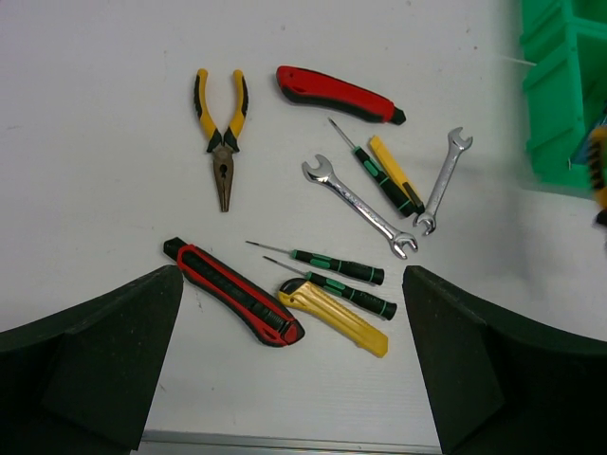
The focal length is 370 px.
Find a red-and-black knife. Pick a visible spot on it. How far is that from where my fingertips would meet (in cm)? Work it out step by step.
Where the fingertips would meet: pixel (291, 273), depth: about 14.9 cm
Red-and-black knife: pixel (266, 317), depth: about 35.0 cm
Forward = object depth - fingertip depth = 35.0 - 14.9 = 20.1 cm
Right of the fingertips: about -3.1 cm
Down from the fingertips: about 6.3 cm
Total distance = sqrt(forward^2 + right^2 + down^2) = sqrt(20.1^2 + (-3.1)^2 + 6.3^2) = 21.3 cm
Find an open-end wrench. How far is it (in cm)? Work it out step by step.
Pixel: (323, 175)
Edge pixels: (316, 168), (404, 247)
Apparent size = sqrt((404 - 316)^2 + (247 - 168)^2) = 118 px
True size: about 13.0 cm
Distance = focal length * true size / apparent size = 370 * 13.0 / 118 = 40.8 cm
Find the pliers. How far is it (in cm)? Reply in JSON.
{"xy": [222, 146], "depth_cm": 38.8}
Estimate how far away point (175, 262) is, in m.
0.35
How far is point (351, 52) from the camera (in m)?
0.45
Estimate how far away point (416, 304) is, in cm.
13.4
